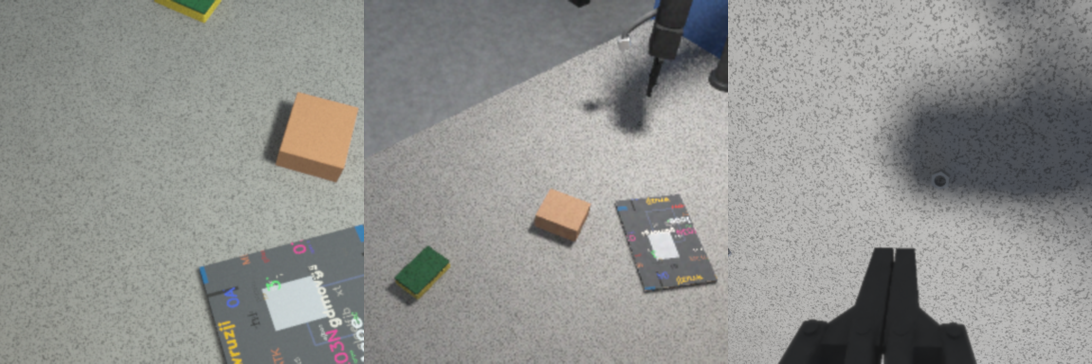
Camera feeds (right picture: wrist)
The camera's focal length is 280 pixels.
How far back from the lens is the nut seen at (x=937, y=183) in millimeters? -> Approximately 210mm
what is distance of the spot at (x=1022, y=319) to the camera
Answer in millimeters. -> Approximately 239mm
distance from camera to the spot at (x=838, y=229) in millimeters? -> Approximately 252mm
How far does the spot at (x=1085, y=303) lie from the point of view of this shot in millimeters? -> Approximately 219mm
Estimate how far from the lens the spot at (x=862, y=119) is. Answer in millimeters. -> Approximately 210mm
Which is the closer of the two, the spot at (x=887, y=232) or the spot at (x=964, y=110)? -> The spot at (x=964, y=110)
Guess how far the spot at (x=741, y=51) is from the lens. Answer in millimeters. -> Approximately 214mm
